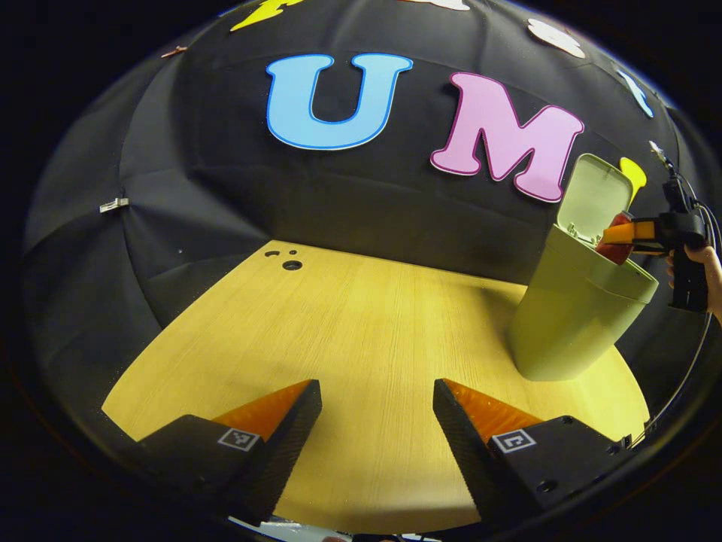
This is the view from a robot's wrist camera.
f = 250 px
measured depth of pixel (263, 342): 385 mm
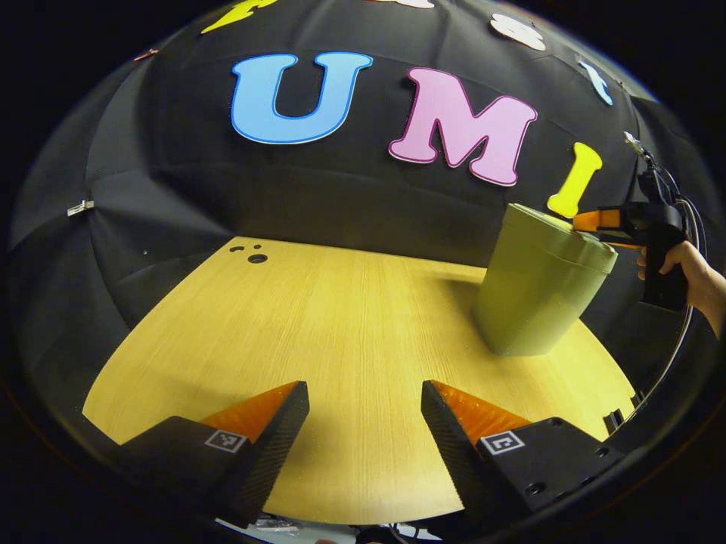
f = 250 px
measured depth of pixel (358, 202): 602 mm
